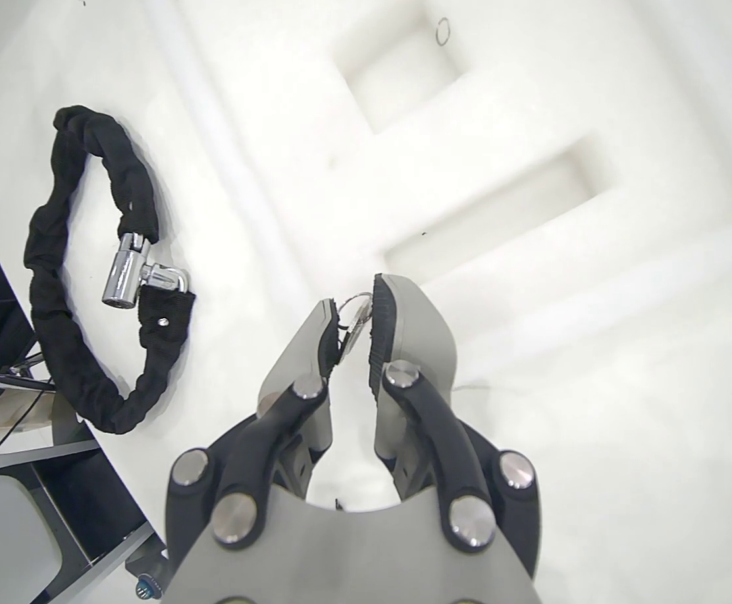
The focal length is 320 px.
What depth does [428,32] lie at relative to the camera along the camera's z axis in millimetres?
135

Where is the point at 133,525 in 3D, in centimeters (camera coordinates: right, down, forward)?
(-43.9, 42.1, 55.3)

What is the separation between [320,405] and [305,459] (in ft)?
0.05

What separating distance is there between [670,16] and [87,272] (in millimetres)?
401

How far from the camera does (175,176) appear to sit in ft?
0.72

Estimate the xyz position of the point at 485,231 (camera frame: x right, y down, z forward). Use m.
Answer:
(0.053, -0.032, 0.142)

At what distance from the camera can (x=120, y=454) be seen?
0.881ft

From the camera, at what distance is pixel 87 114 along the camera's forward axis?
0.714ft

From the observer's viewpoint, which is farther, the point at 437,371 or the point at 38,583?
the point at 38,583

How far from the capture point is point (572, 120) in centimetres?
12.4

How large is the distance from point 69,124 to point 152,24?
0.312 feet

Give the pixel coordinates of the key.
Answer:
(353, 326)

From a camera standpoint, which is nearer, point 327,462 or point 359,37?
point 359,37

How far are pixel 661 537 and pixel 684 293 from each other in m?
0.14

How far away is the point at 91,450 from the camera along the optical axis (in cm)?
58.3

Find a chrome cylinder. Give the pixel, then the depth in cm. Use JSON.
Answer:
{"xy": [125, 270], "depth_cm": 19.7}

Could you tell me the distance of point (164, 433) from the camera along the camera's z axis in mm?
251

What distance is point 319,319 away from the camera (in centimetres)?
11.6

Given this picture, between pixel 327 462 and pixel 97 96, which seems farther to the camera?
pixel 97 96
